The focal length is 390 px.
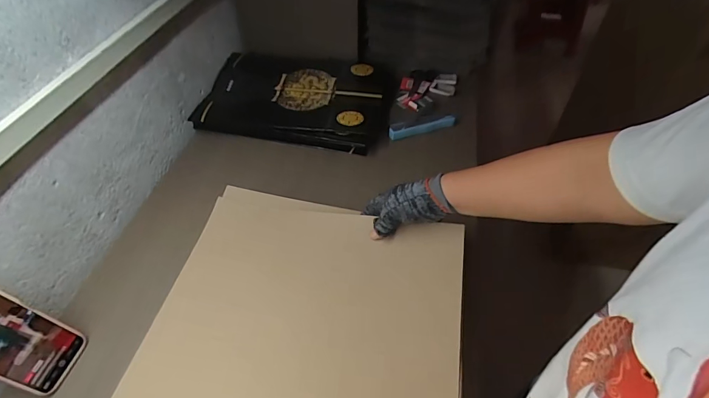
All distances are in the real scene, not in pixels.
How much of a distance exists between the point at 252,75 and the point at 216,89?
105 millimetres

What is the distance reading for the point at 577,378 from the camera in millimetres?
319

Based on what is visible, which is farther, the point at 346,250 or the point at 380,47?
the point at 380,47

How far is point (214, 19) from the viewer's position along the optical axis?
0.822 metres

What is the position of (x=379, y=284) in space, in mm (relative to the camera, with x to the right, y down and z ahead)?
(41, 139, 627)

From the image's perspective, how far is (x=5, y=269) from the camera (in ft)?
1.604

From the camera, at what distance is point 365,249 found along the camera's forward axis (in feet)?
2.020

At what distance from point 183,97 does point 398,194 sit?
53.1 centimetres

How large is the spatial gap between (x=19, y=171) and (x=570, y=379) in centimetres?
65.8

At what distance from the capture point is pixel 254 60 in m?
0.924

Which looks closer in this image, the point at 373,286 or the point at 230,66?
the point at 373,286

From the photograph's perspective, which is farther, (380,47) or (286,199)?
(380,47)

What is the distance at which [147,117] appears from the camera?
699mm

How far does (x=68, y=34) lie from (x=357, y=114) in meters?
0.479

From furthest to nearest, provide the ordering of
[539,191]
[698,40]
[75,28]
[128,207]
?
[698,40], [128,207], [75,28], [539,191]

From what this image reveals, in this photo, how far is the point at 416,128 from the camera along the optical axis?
2.623 ft

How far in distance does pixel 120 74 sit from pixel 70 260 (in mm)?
300

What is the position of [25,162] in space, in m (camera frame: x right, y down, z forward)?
(-0.421, -0.046, 0.493)

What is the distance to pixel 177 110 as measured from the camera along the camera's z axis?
783 mm

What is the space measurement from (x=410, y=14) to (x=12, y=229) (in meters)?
0.821

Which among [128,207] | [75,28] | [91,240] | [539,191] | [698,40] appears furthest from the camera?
[698,40]

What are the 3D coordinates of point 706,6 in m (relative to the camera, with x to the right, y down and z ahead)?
(0.675, -0.369, 0.738)

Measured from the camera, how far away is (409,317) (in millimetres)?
625
